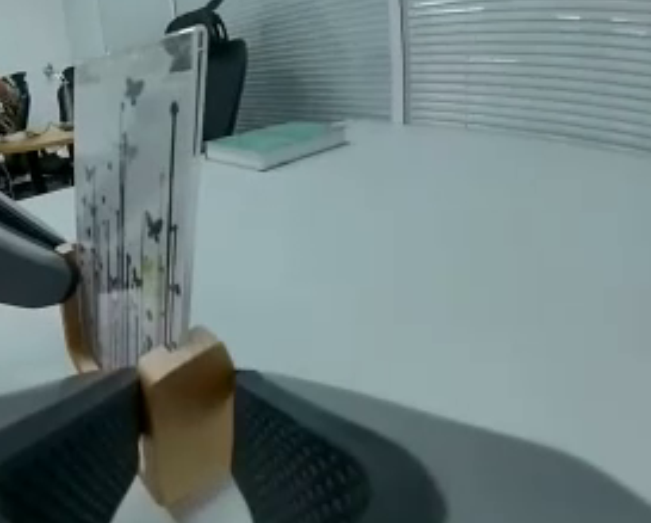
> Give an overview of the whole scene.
In the foreground, dark gripper fingers are at a wooden base that holds an upright, see-through panel printed with butterflies and thin stems. Behind it is a mostly empty white table with a book that has a pale green cover. Further back there are dark chairs, part of a wooden table and windows covered by closed horizontal blinds.
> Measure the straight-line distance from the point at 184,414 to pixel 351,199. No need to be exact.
The distance of the point at 184,414 from pixel 351,199 is about 0.38 m.
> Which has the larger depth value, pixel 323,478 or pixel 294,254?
Of pixel 323,478 and pixel 294,254, the one farther from the camera is pixel 294,254.
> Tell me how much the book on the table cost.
I can't tell what it cost from the photo.
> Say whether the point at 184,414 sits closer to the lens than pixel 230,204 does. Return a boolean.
true
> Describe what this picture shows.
A dark gripper is at a wooden stand holding a clear panel decorated with butterflies and plant stems, above a white table with a green-covered book on it.
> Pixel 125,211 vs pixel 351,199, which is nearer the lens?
In the depth comparison of pixel 125,211 and pixel 351,199, the closer one is pixel 125,211.
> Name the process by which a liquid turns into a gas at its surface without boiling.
Evaporation
